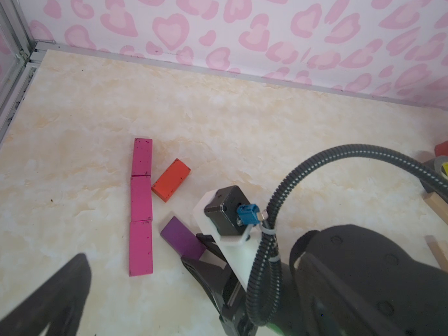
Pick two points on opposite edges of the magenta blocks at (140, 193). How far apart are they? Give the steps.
Actual size ≈ 5.9 cm
Edges: (140, 176), (141, 220)
Size in the image = √((141 - 140)² + (220 - 176)²) = 44 px
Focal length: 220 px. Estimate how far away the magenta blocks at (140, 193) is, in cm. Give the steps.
Depth = focal length × actual size / size in the image = 220 × 5.9 / 44 = 29.5 cm
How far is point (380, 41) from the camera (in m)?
0.468
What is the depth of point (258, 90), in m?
0.487
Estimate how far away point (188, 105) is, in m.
0.425
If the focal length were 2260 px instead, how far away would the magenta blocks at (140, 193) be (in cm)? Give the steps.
Depth = focal length × actual size / size in the image = 2260 × 5.9 / 44 = 303.0 cm
